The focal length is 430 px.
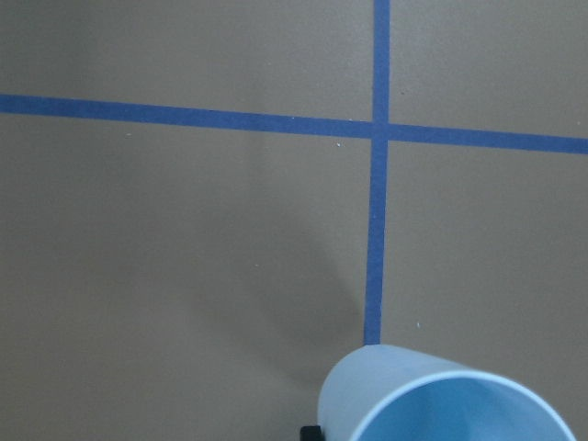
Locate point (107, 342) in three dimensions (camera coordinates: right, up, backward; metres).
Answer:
(-0.101, -0.065, -0.230)

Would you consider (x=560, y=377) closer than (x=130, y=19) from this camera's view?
No

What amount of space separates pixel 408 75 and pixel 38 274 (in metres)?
0.236

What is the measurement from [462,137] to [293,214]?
113 millimetres

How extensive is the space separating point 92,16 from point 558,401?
13.89 inches

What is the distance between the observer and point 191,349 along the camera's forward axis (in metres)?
0.235

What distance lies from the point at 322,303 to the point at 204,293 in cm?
6.7

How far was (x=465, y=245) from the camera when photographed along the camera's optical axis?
0.838 feet

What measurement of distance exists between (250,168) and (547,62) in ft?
0.645

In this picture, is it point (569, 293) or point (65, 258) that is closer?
point (65, 258)

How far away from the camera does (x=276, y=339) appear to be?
0.789ft

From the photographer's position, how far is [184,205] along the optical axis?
0.775ft

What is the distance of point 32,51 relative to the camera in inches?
9.01

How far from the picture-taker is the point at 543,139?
10.36 inches

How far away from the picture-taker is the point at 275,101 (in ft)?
0.800

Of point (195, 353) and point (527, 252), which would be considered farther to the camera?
point (527, 252)

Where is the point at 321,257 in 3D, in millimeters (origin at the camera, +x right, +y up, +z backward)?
(16, -20, -245)

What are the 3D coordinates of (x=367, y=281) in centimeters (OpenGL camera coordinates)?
(4.2, -3.4, -24.7)

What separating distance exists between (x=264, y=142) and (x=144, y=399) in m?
0.155

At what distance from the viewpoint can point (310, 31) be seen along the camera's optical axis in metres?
0.247

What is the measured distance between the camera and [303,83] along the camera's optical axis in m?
0.246
